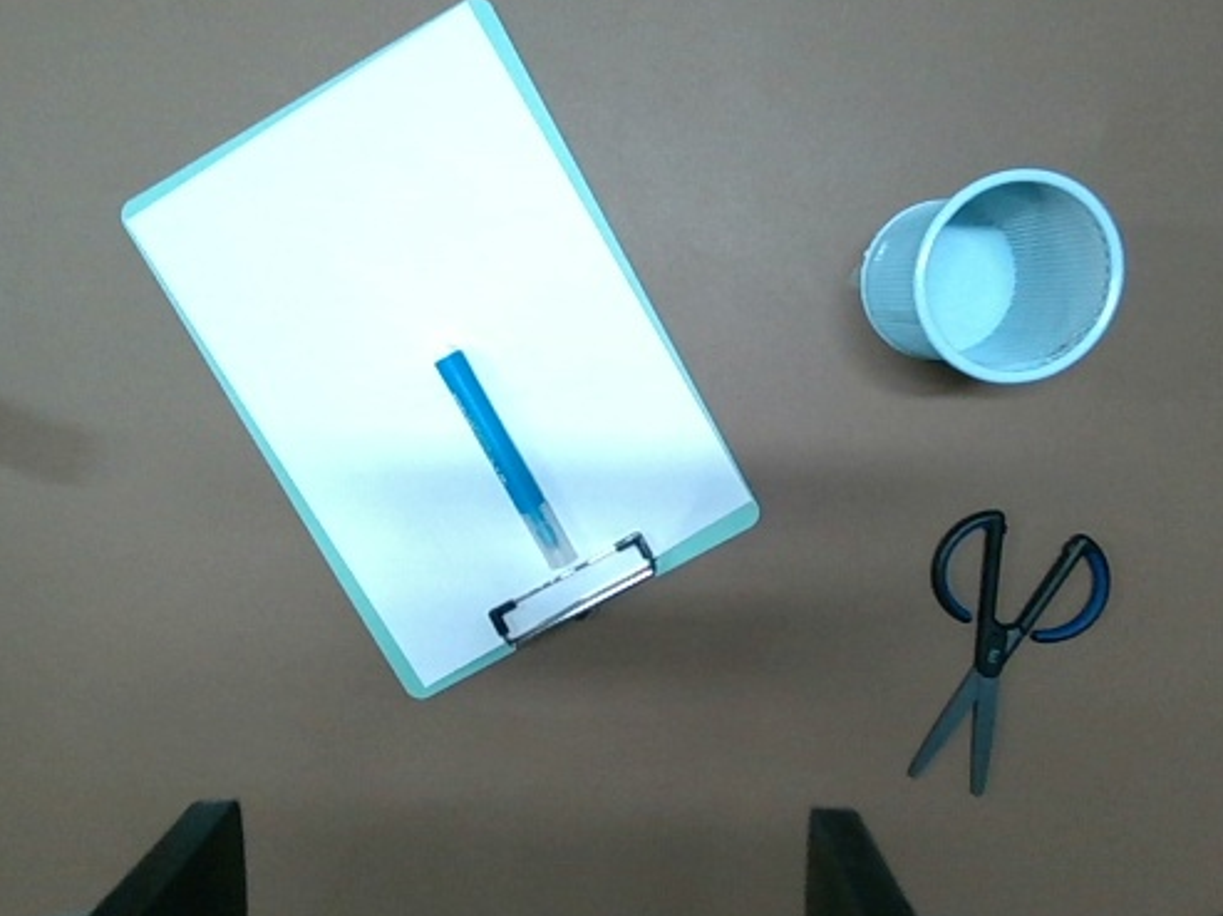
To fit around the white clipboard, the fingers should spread 222 mm.
